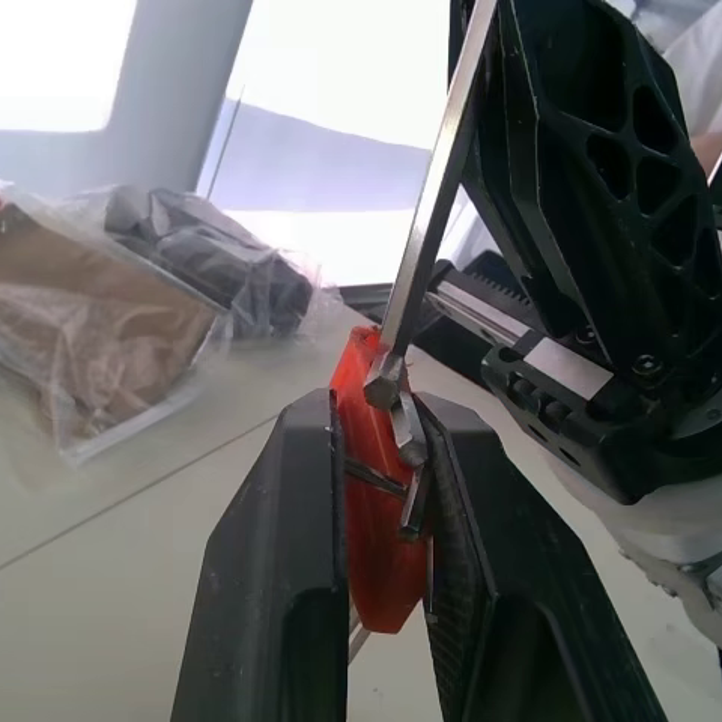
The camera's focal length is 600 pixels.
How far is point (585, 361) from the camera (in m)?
0.11
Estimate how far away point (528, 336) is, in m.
0.13
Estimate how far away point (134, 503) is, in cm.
34.7
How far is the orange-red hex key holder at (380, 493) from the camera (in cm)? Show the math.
Real size ≈ 4.6 cm
Edges: (364, 327), (395, 632)
Size in the image = √((395 − 364)² + (632 − 327)²) = 307 px
Distance from the camera = focal length × real size ÷ size in the image = 600 × 4.6 ÷ 307 = 9.0 cm
